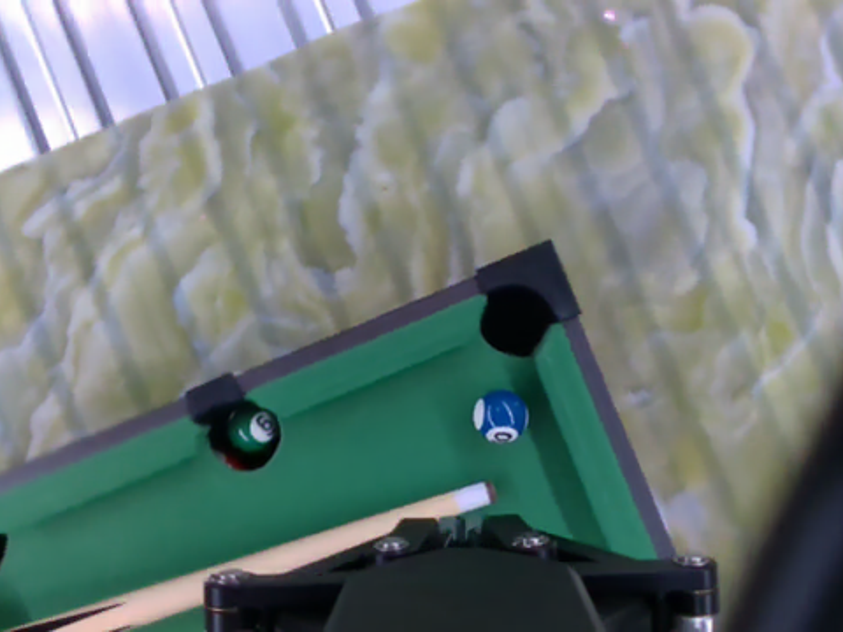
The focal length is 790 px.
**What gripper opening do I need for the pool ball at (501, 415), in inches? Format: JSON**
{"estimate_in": 1.0}

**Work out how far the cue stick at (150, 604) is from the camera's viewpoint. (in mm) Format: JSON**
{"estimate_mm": 367}

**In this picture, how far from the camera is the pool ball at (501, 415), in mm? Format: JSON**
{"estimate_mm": 370}

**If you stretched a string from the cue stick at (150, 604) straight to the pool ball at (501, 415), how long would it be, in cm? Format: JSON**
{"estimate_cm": 18.4}

